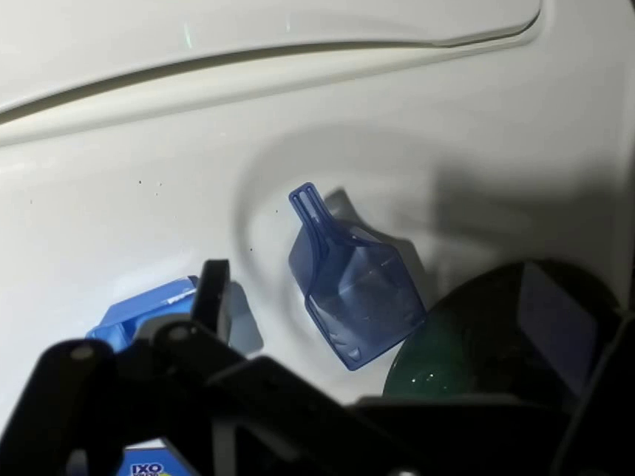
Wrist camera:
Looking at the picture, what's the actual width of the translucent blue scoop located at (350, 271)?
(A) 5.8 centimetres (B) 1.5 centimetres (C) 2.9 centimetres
(A)
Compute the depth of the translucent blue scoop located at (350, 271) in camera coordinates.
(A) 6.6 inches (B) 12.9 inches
(B)
